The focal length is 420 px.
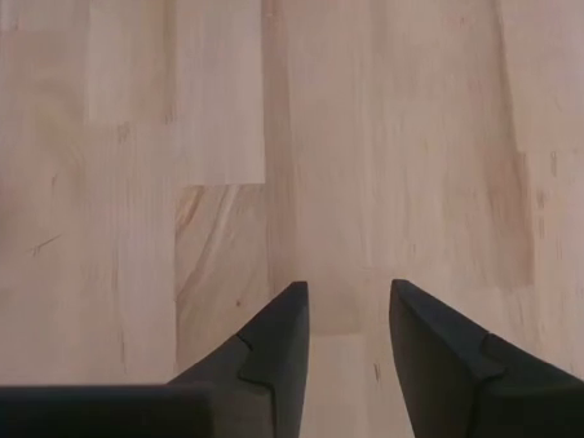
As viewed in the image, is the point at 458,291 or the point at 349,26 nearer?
the point at 458,291

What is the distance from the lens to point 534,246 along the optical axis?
21.7 cm

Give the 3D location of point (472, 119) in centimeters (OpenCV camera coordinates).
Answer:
(10.0, -5.5, 22.7)

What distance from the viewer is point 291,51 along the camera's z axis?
0.232 metres

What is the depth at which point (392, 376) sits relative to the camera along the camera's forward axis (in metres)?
0.206

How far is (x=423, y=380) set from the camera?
0.082 metres

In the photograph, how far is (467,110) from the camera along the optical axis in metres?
0.228

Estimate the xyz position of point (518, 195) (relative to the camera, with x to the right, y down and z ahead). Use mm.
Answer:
(124, -13, 221)

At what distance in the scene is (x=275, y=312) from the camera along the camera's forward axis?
0.083 metres

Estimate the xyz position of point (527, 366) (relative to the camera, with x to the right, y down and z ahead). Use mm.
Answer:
(36, 22, 61)

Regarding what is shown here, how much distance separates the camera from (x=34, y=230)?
0.216 meters

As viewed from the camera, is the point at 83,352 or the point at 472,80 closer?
the point at 83,352

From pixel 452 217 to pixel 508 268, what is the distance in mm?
40

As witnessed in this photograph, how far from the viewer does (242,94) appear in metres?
0.228

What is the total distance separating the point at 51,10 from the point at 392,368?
0.263m

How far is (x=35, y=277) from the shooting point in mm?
212

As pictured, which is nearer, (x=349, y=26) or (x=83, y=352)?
(x=83, y=352)

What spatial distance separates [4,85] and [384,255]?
219mm

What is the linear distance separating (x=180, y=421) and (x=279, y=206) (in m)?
0.185

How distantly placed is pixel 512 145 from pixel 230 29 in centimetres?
16.9
